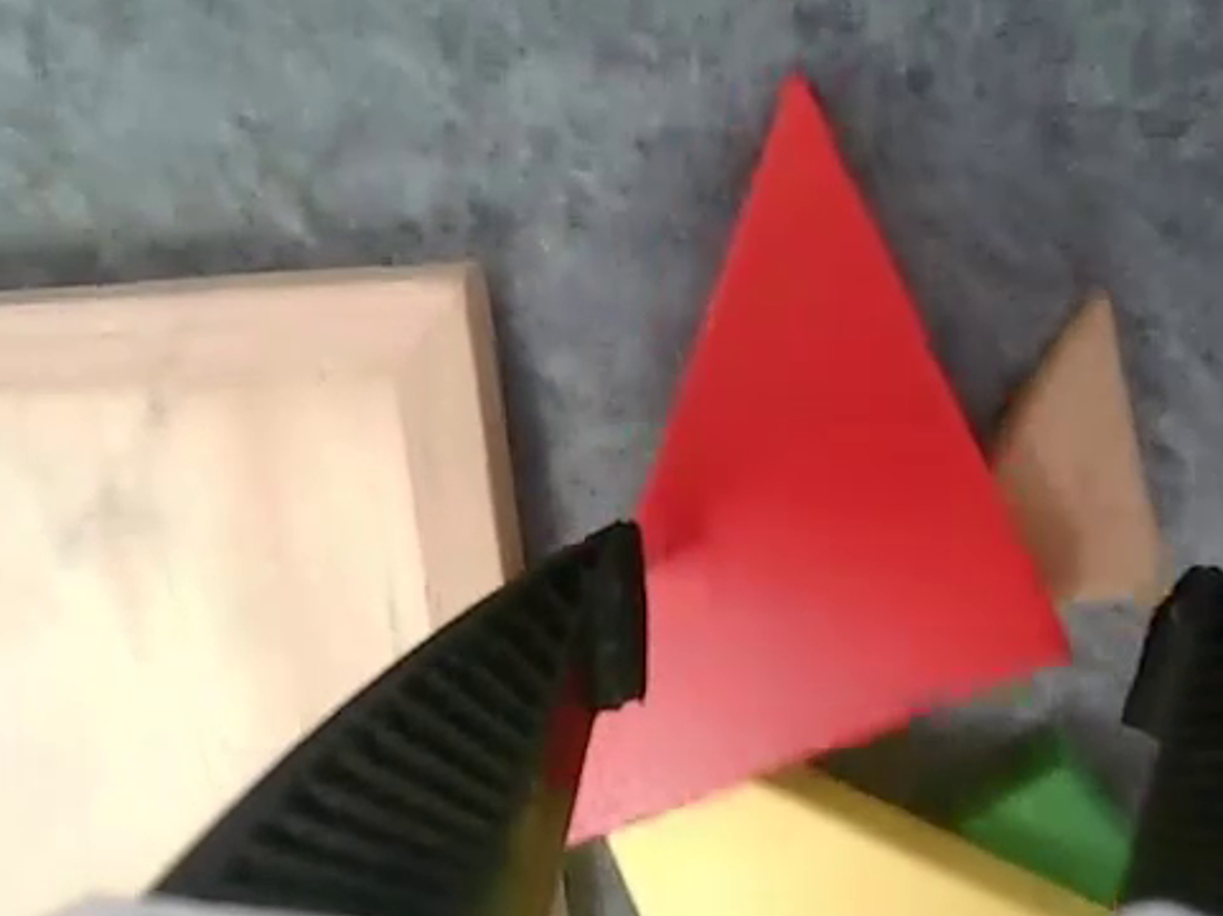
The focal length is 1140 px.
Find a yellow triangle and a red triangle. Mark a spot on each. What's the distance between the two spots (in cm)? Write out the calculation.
Yellow triangle: pixel (789, 884), depth ≈ 14.2 cm
Red triangle: pixel (840, 566), depth ≈ 13.0 cm
Difference across the image ≈ 4.1 cm
Depth difference = 14.2 - 13.0 = 1.2 cm
Straight-line distance = sqrt(difference across the image^2 + depth difference^2) = sqrt(4.1^2 + 1.2^2) = 4.3 cm
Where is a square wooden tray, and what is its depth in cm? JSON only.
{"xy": [189, 502], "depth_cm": 14.6}
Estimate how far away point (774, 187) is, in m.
0.127
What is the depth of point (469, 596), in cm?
14.4
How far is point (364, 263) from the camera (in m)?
0.138
